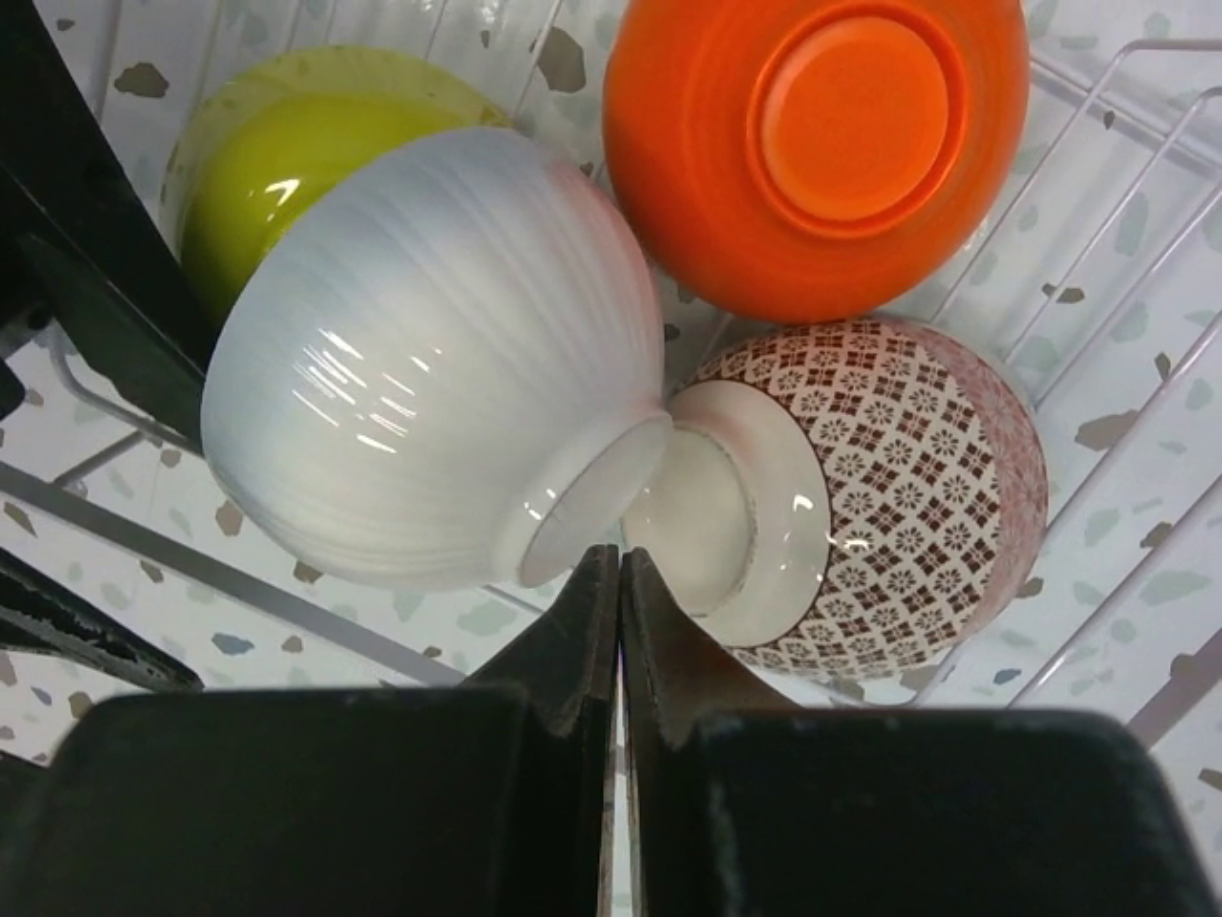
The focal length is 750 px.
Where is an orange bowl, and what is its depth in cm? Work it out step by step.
Position in the image: (808, 151)
Edges: (608, 161), (1009, 161)
Span in the image = 1009 - 608 = 401 px
Actual span ≈ 9.7 cm
Depth = focal length · actual span / span in the image = 750 · 9.7 / 401 = 18.1 cm
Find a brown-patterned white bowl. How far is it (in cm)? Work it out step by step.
Position in the image: (842, 514)
Edges: (712, 362), (978, 628)
Span in the image = √((978 - 712)² + (628 - 362)²) = 376 px
Actual span ≈ 10.0 cm
Depth = focal length · actual span / span in the image = 750 · 10.0 / 376 = 19.9 cm
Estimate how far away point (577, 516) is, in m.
0.164
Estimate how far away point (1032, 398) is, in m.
0.266
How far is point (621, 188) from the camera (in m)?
0.201
